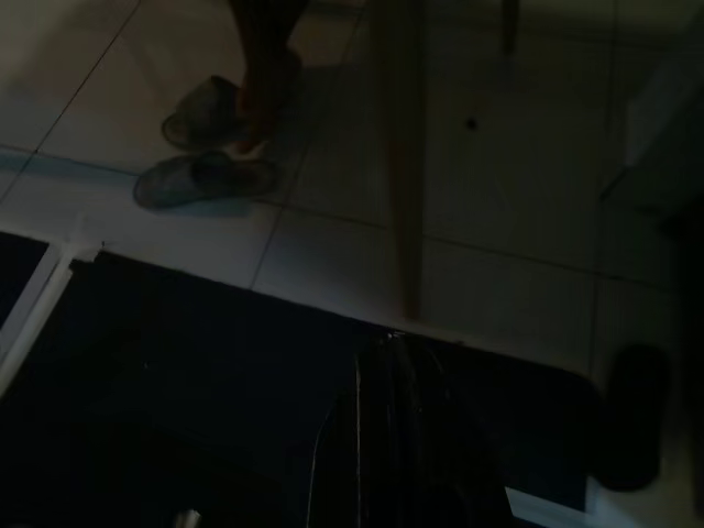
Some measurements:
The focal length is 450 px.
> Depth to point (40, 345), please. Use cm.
72.8 centimetres
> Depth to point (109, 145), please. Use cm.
90.4 centimetres
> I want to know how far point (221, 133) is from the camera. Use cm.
87.7 centimetres
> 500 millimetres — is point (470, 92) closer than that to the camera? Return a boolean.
False
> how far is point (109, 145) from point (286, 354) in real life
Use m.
0.584 metres
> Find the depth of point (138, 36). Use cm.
103.9 centimetres
